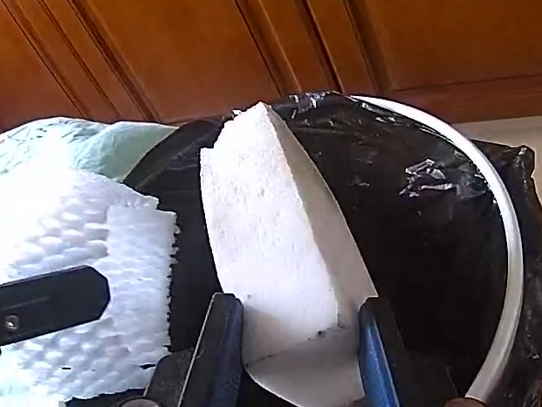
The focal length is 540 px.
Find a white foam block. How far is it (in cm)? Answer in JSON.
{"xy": [285, 251], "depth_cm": 13.1}
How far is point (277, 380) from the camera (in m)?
0.12
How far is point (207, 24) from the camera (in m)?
0.84
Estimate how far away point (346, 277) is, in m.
0.12
